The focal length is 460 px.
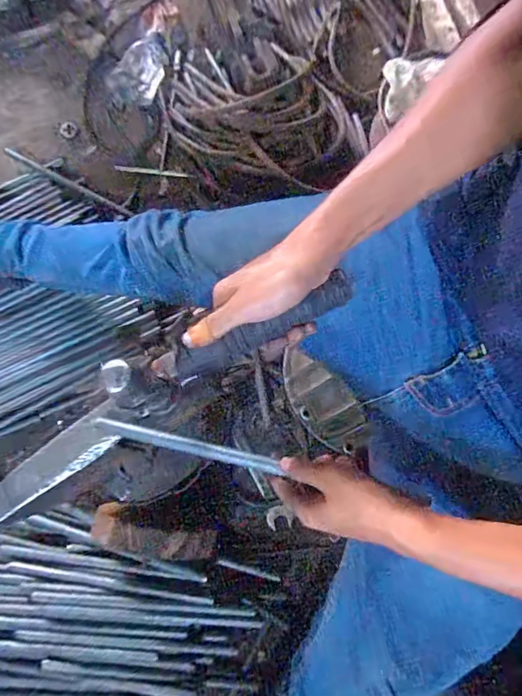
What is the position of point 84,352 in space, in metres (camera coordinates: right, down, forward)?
(-0.321, 0.008, 0.832)

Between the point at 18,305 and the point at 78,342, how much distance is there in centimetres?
13.4

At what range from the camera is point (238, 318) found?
0.35 m

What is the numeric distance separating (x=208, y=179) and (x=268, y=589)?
752mm

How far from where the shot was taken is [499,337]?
1.148 ft

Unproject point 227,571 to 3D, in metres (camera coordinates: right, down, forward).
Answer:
(-0.053, 0.356, 0.728)

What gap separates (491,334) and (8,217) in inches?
36.40

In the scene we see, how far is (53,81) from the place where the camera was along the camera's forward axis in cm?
103.6

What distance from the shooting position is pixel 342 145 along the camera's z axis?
0.88m

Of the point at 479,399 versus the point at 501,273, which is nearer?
the point at 501,273

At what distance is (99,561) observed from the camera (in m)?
0.72

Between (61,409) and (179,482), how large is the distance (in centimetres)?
31.2

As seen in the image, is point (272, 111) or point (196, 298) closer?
point (196, 298)

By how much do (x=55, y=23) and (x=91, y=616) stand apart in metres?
1.21

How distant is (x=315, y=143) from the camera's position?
0.85m

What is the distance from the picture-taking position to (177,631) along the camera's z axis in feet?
2.24

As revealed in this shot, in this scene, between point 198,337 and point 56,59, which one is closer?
point 198,337

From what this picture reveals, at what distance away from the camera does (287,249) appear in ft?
1.15

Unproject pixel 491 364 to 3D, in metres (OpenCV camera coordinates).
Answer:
(0.181, 0.013, 0.360)

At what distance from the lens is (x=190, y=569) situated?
71.1 centimetres

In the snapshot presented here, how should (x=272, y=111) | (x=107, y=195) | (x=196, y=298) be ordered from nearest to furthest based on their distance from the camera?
(x=196, y=298) < (x=272, y=111) < (x=107, y=195)

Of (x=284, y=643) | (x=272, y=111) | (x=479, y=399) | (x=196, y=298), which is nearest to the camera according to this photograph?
(x=479, y=399)

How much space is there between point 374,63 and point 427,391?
0.94m
